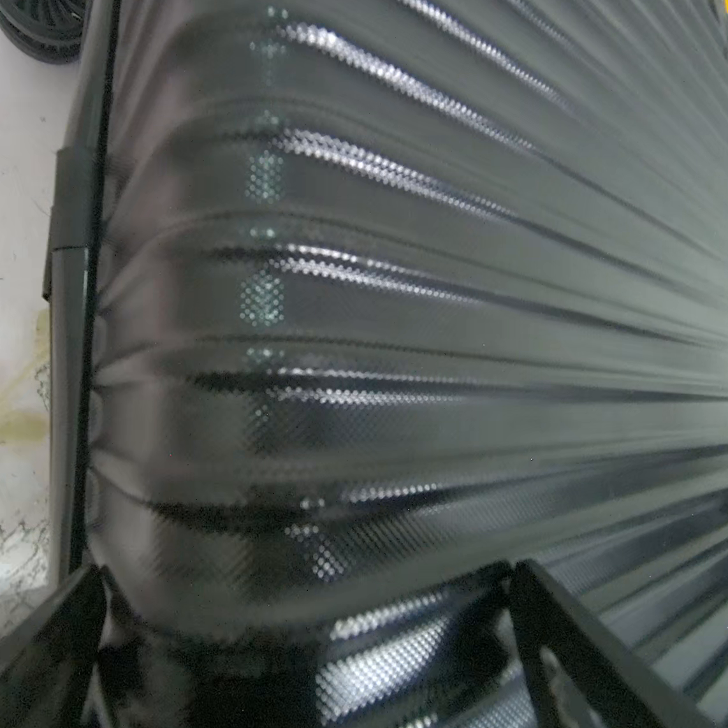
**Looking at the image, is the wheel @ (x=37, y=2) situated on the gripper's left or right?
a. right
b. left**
b

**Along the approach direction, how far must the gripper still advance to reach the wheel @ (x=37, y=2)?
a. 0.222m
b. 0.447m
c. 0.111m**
a

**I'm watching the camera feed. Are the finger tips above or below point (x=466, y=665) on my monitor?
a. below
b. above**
b

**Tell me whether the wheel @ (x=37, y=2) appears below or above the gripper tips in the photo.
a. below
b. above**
b

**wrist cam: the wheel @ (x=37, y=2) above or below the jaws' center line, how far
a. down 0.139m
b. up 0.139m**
b

